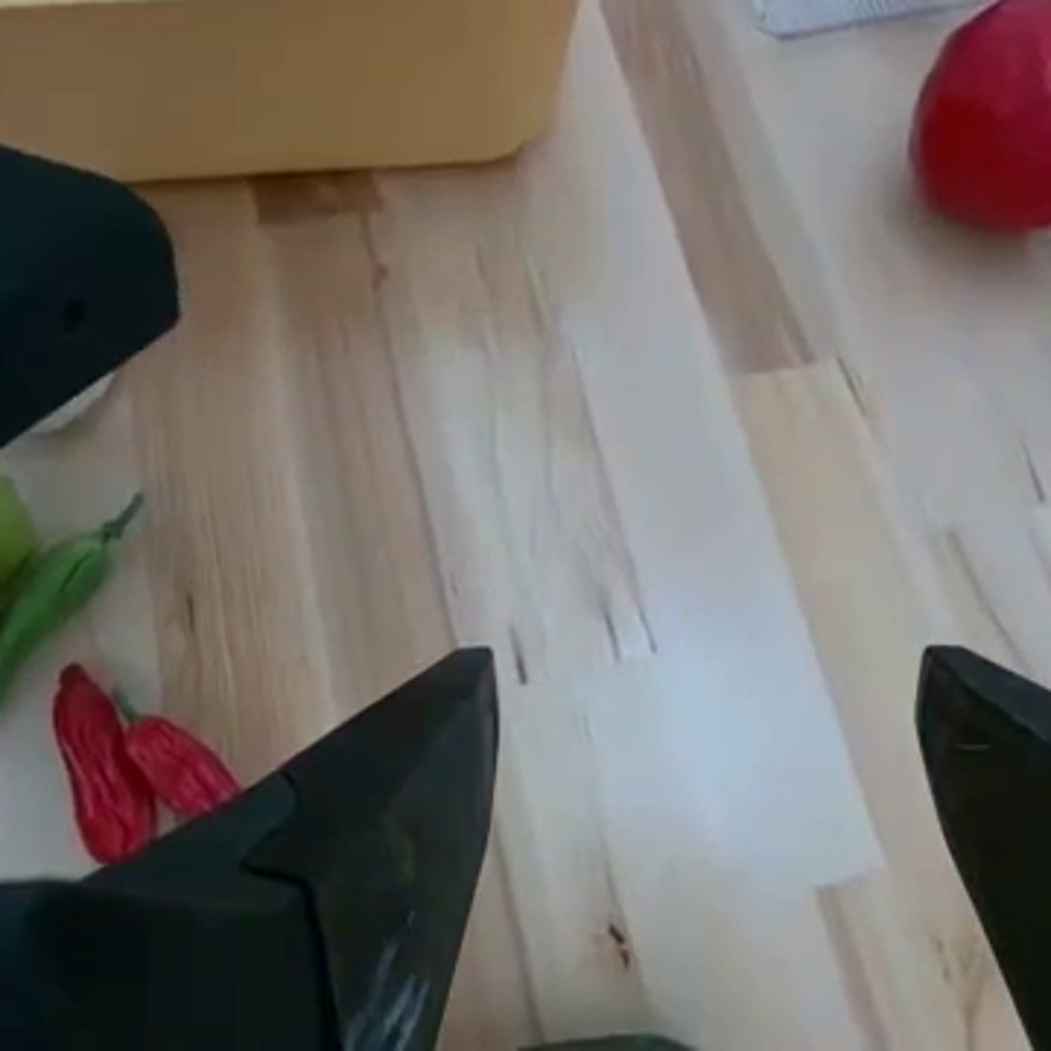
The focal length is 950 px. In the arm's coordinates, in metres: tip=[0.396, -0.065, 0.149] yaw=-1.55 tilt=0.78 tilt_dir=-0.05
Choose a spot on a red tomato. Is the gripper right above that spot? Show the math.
Red tomato: at (1023, 106)
Where the gripper would land: (624, 838)
Error right in the picture ≈ 0.111 m
Error up in the picture ≈ 0.201 m
Picture right, in the arm's axes = (cos(yaw), sin(yaw)) = (cos(-1.55), sin(-1.55)) = (0.021, -1.000)
Picture up, in the arm's axes = (-sin(yaw), cos(yaw)) = (1.000, 0.021)
Move = error right · picture right + error up · picture up = 0.111 · (0.021, -1.000) + 0.201 · (1.000, 0.021) = (0.203, -0.107) m
Goal = tip + move = (0.396, -0.065) + (0.203, -0.107) = (0.599, -0.172) m
Distance to move = √(0.203² + (-0.107)²) = 0.229 m
Lined up (within 0.02 m)? 0.229 ≥ 0.02, so no
